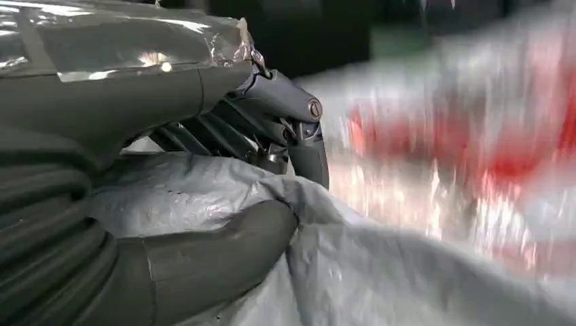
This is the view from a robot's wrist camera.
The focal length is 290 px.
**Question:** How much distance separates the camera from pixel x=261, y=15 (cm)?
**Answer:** 23.8 centimeters

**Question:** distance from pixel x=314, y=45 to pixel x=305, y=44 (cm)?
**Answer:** 0.8 centimeters

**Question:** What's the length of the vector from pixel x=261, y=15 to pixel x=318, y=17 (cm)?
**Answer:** 4.8 centimeters

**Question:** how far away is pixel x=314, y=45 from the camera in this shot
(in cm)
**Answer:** 25.5 centimeters

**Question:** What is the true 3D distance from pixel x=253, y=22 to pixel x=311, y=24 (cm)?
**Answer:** 4.9 centimeters

